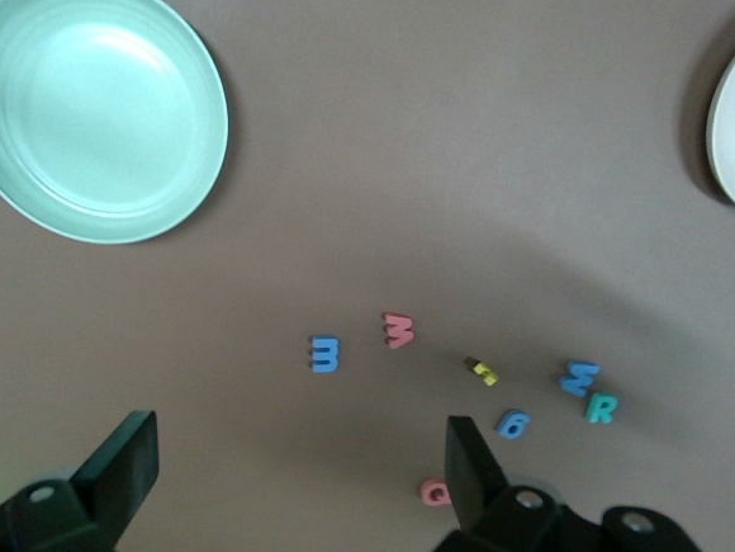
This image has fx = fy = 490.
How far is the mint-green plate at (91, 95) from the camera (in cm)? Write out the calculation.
Real size ≈ 19.7 cm
Edges: (2, 195), (180, 16)
Apparent size = √((180 - 2)² + (195 - 16)²) = 252 px
Distance from the camera = focal length × real size / apparent size = 490 × 19.7 / 252 = 38.3 cm
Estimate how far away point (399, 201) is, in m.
0.441
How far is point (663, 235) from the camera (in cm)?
47.9
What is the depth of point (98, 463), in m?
0.117
